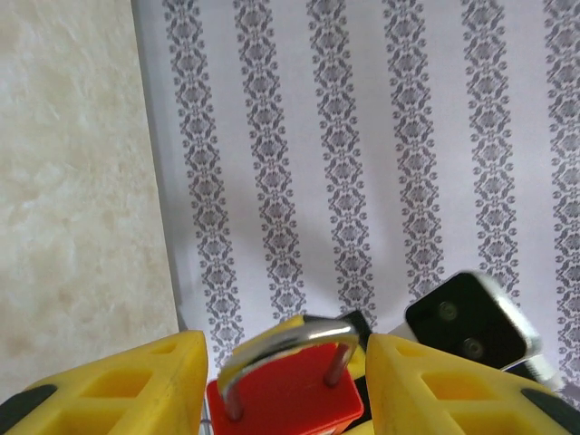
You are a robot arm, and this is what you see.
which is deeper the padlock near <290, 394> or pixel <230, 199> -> pixel <230, 199>
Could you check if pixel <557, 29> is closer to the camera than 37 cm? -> no
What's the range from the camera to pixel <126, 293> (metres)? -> 0.502 m
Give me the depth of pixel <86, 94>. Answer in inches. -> 18.2 in
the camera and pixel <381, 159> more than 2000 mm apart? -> no
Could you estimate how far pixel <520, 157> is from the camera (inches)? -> 25.2 in
